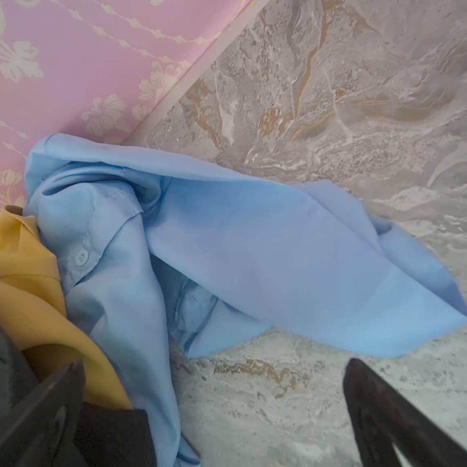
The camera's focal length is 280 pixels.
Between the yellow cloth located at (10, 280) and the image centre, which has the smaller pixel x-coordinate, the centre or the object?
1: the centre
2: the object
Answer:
2
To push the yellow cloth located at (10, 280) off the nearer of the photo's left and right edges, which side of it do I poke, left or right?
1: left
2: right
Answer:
2
